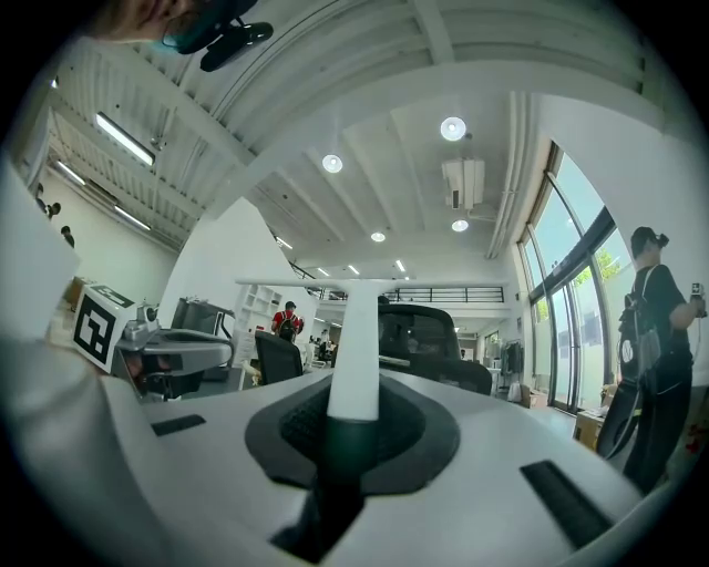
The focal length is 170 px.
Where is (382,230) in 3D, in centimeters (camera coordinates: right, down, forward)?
(94.0, -211.8, 625.6)

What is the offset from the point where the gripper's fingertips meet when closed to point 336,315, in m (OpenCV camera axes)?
(-0.833, 1.064, 6.166)

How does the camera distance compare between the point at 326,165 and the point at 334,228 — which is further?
the point at 334,228

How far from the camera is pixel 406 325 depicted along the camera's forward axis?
1.511ft

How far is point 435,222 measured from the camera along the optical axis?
5088mm

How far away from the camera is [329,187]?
4.591 meters

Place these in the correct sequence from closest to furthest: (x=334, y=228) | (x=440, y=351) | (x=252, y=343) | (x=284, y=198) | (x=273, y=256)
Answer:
(x=440, y=351) → (x=252, y=343) → (x=273, y=256) → (x=284, y=198) → (x=334, y=228)

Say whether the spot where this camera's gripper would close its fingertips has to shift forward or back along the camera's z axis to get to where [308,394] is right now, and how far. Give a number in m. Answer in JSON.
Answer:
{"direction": "back", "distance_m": 0.040}

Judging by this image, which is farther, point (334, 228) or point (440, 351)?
point (334, 228)

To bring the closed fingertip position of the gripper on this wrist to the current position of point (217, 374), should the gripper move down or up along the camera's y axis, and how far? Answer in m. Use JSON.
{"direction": "down", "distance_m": 1.224}

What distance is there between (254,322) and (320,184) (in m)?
4.217

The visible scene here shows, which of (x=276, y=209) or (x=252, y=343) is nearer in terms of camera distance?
(x=252, y=343)

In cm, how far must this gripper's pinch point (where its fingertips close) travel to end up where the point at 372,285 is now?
6.2

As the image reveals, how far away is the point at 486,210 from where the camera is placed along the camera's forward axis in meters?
3.868

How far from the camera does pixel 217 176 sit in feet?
5.386

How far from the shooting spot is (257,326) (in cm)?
353.7

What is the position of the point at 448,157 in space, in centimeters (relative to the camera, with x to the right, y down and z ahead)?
(208.1, -297.4, 306.2)

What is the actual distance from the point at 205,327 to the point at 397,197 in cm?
546.1

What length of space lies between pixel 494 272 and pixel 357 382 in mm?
6170

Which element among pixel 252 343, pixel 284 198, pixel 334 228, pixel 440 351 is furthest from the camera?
pixel 334 228

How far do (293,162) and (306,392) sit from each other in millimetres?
5371

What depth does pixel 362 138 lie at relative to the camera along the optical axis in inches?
127.95

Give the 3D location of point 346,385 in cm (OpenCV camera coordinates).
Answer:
(-0.6, 5.1, 7.7)

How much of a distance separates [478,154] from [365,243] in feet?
15.521

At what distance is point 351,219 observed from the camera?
584.0 centimetres

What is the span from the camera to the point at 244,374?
110.9 centimetres

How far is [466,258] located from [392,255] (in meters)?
2.579
